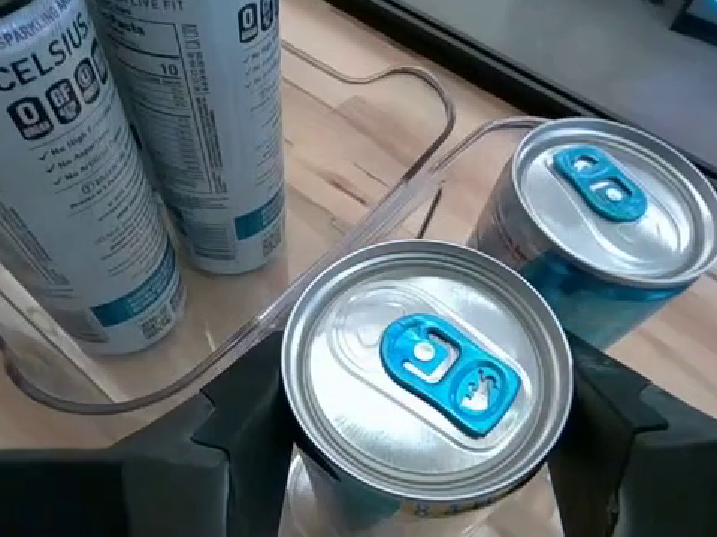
What is the true 3D distance from the spot at pixel 411,79 to the spot at pixel 411,494, in mm? Roughly is fine. Return JSON.
Answer: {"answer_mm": 336}
Need depth of the spot at pixel 411,79 from the camera. I need it in mm. Roughly is fine. Return JSON.
Answer: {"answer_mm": 358}
What is the depth value of the spot at pixel 644,102, in mm? Roughly is fine. Return JSON.
Answer: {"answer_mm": 1827}
Which sits closer to the camera, the spot at pixel 24,145 or the spot at pixel 314,342, in this frame? Return JSON.
Answer: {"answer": "spot at pixel 314,342"}
If you stretched a string from the spot at pixel 314,342 straight to the spot at pixel 644,102, how long would it be, in mm? Roughly is fine. Return JSON.
Answer: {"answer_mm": 2143}
Compute the depth of the spot at pixel 223,452 in camera coordinates. I need it in mm. Roughly is fine. Return JSON.
Answer: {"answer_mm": 62}
Give an estimate of the distance between the spot at pixel 24,145 and the spot at pixel 660,373. I need it in mm. Roughly is fine. Return JSON.
Answer: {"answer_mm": 281}
